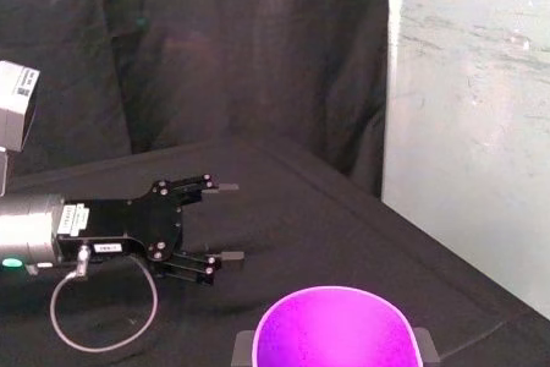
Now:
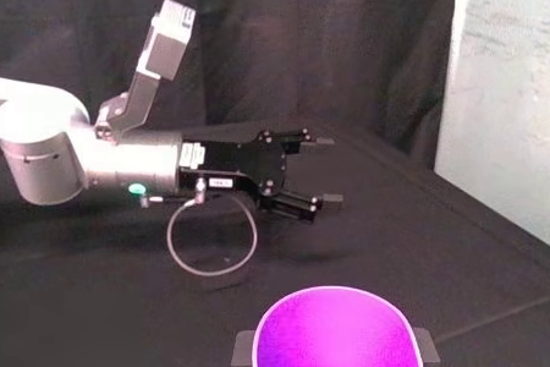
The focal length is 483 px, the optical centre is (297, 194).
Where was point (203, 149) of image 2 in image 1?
[87, 211]
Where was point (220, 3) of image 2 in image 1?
[134, 24]
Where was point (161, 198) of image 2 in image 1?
[50, 264]
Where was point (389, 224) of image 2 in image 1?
[315, 261]
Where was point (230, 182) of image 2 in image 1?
[119, 246]
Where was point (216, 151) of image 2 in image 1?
[102, 211]
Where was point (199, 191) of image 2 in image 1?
[82, 261]
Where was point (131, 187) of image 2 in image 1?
[4, 262]
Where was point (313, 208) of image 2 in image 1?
[210, 270]
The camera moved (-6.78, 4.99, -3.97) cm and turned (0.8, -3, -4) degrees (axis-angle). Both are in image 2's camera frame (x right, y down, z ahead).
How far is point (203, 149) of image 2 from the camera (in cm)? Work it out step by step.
In image 1: (87, 211)
Lens distortion: small
Without the rotation = (87, 211) rotated by (-0.8, 3, 4) degrees = (115, 204)
Disparity in x = 115 - 203 = -88 px
Pixels from centre = 115 - 297 = -182 px
Depth = (focal length · move right - pixels from centre · move ahead) / disparity = (483 · (-6.78) - (-182) · (-3.97)) / (-88) = (-3274.74 - 722.54) / (-88) = -3997.28 / (-88) = 45.4 cm
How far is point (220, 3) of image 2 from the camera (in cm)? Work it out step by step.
In image 1: (134, 24)
Lens distortion: small
Without the rotation = (134, 24) rotated by (-0.8, 3, 4) degrees = (174, 24)
Disparity in x = 174 - 220 = -46 px
Pixels from centre = 174 - 297 = -123 px
Depth = (focal length · move right - pixels from centre · move ahead) / disparity = (483 · (-6.78) - (-123) · (-3.97)) / (-46) = (-3274.74 - 488.31) / (-46) = -3763.05 / (-46) = 81.8 cm
